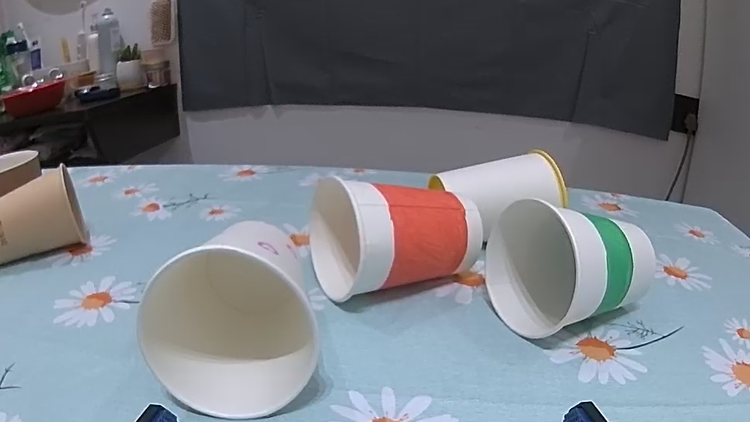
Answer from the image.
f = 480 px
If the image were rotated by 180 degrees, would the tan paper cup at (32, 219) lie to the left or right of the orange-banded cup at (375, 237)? right
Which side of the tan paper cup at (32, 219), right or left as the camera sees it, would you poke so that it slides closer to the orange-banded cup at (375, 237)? left
